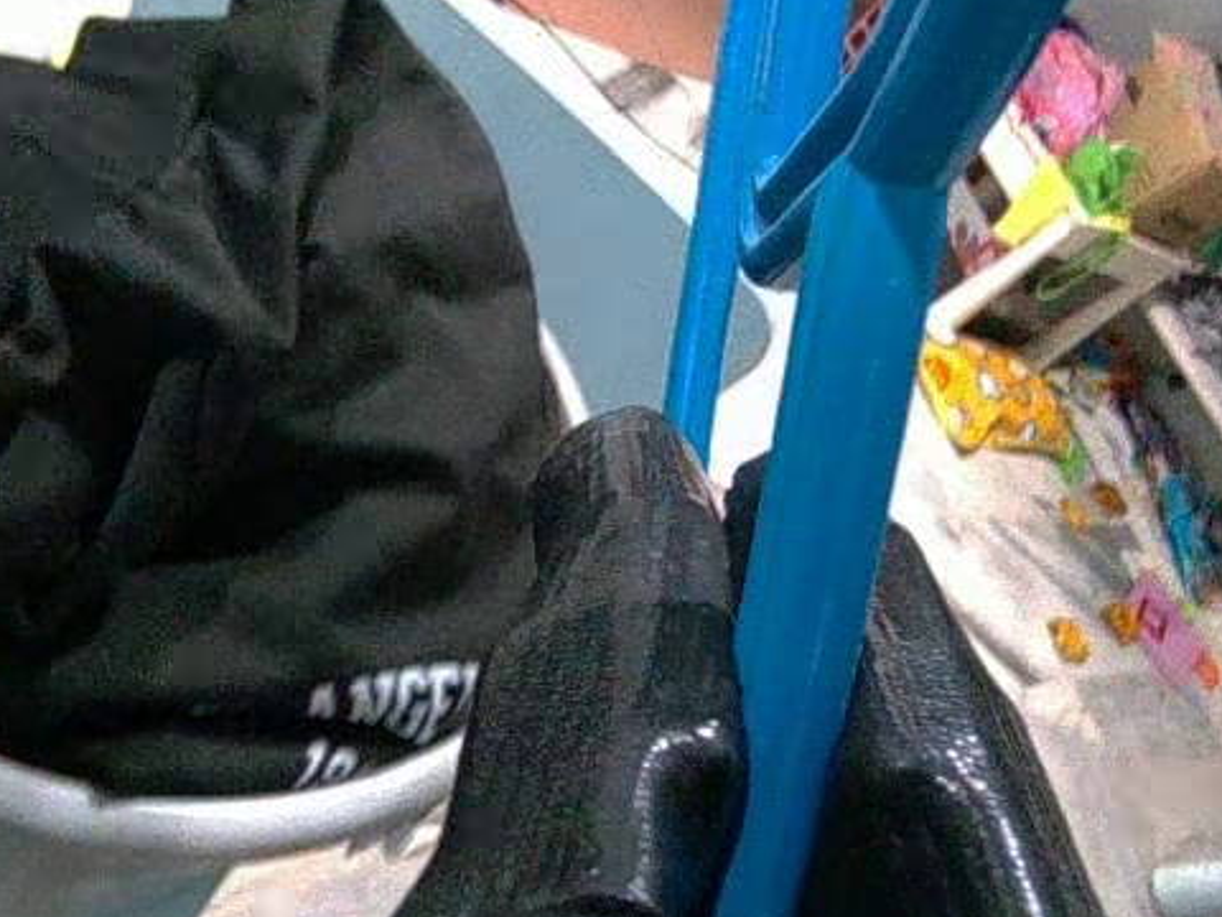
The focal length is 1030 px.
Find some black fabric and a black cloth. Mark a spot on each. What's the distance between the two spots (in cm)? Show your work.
Black fabric: pixel (635, 661), depth: about 6.0 cm
Black cloth: pixel (182, 424), depth: about 25.3 cm
Gap across the image: about 11.2 cm
Depth gap = 25.3 - 6.0 = 19.3 cm
Straight-line distance = sqrt(gap across the image^2 + depth gap^2) = sqrt(11.2^2 + 19.3^2) = 22.3 cm
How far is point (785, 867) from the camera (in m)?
0.062
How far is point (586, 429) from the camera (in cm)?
9.6
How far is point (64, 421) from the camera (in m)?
0.237
